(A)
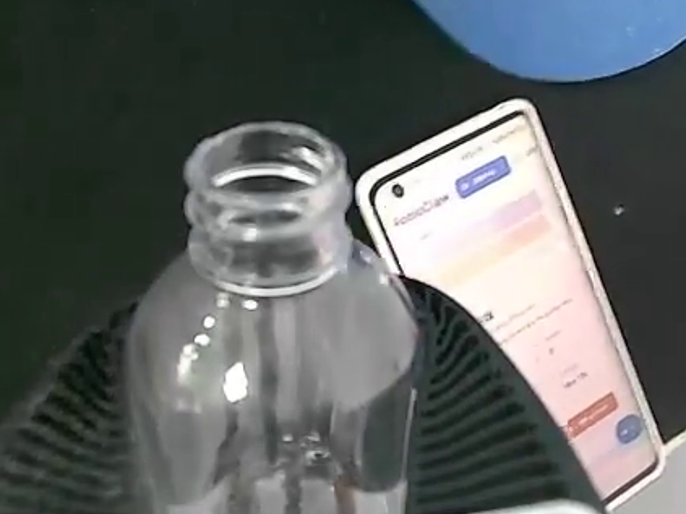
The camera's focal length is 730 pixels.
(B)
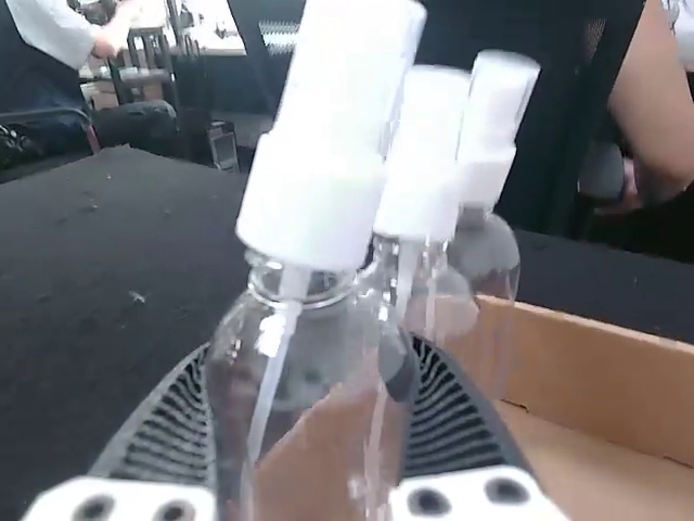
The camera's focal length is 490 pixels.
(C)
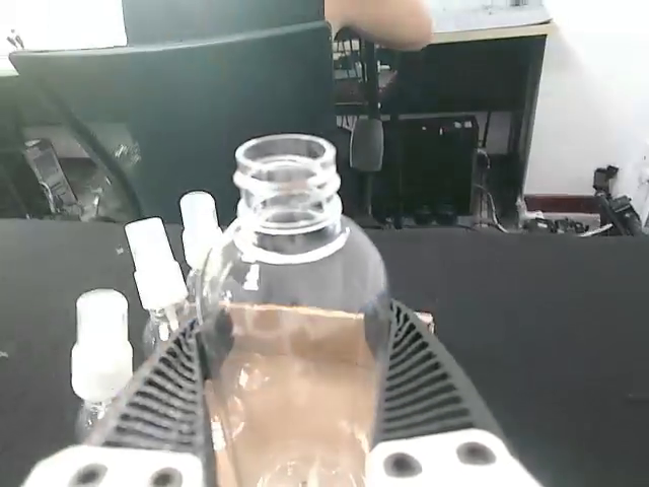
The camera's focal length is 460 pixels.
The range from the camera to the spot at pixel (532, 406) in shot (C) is 0.295 m.
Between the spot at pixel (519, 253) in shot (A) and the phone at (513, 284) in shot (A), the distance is 0.011 m.
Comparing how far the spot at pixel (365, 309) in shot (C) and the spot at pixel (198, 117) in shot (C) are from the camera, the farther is the spot at pixel (198, 117) in shot (C).
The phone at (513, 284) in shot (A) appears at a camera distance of 0.270 m.
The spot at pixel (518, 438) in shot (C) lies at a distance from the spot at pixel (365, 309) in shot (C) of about 0.227 m.
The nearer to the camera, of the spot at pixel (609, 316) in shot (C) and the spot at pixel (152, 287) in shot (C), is the spot at pixel (152, 287) in shot (C).
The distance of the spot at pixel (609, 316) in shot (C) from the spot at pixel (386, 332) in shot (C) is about 0.311 m.
